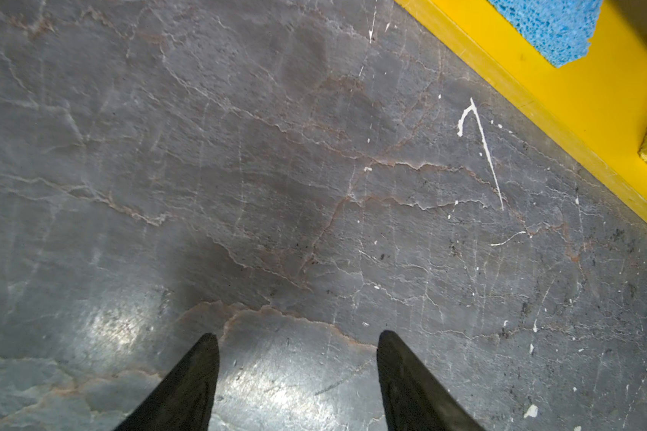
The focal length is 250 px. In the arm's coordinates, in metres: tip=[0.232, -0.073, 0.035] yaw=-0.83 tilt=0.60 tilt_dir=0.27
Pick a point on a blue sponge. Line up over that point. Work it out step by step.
Blue sponge: pixel (554, 16)
Where the gripper would land: (278, 324)
Error right in the image: about 0.155 m
Error up in the image: about 0.154 m
Image right, in the arm's axes = (cos(yaw), sin(yaw)) = (cos(-0.83), sin(-0.83)) = (0.675, -0.738)
Image up, in the arm's axes = (-sin(yaw), cos(yaw)) = (0.738, 0.675)
Move = error right * image right + error up * image up = 0.155 * (0.675, -0.738) + 0.154 * (0.738, 0.675) = (0.218, -0.010) m
Target = tip + move = (0.232, -0.073) + (0.218, -0.010) = (0.450, -0.083) m
Length of the move = sqrt(0.218^2 + (-0.010)^2) = 0.218 m
Lined up already (within 0.02 m)? 0.218 >= 0.02, so no
